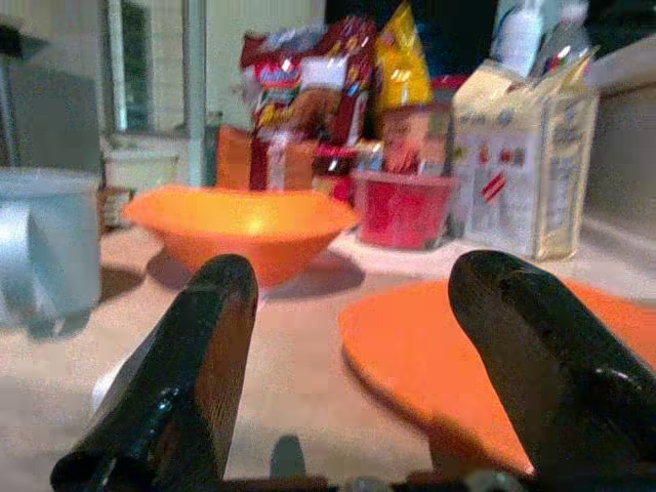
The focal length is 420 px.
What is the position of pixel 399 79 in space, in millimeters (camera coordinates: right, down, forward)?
(93, -215, 545)

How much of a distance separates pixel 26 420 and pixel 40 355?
0.102 ft

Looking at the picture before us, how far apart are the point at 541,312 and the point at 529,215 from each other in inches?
16.46

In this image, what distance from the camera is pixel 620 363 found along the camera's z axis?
6.1 centimetres

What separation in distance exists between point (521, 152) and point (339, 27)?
0.295m

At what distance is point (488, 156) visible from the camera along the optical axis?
47.7 cm

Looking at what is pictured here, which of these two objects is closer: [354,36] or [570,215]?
[570,215]

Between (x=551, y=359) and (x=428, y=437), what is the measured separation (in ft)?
0.371

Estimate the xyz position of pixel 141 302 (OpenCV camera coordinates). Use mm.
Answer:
(-124, 40, 277)

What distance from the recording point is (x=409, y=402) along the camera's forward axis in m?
0.162

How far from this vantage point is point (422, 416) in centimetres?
15.7

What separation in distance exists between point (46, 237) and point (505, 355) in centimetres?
23.6

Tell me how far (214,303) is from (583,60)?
0.488 metres

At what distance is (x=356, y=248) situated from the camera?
466 millimetres

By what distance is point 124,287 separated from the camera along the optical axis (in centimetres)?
30.2

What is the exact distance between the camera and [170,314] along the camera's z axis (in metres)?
0.070

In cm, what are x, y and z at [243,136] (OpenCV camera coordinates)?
(-12.3, -15.3, 60.0)

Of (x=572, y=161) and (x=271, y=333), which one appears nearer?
(x=271, y=333)

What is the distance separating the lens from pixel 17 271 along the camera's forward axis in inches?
8.61

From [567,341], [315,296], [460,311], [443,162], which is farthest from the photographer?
[443,162]

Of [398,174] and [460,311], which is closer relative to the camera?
[460,311]

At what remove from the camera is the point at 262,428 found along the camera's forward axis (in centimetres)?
16.8

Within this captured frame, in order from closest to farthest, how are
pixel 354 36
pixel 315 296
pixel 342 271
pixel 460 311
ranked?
pixel 460 311, pixel 315 296, pixel 342 271, pixel 354 36
